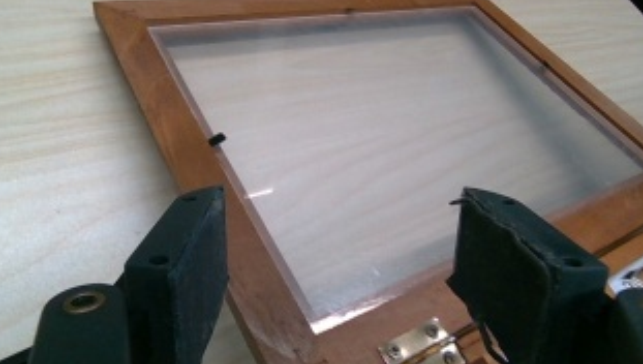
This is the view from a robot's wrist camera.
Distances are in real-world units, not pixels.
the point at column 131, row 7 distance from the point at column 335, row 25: 11.5 cm
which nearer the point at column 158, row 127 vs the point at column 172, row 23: The point at column 158, row 127
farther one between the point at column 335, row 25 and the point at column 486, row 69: The point at column 486, row 69
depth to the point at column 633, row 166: 24.8 cm
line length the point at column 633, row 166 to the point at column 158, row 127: 24.4 cm
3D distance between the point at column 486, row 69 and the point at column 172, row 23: 21.1 cm
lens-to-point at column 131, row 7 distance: 20.5 cm
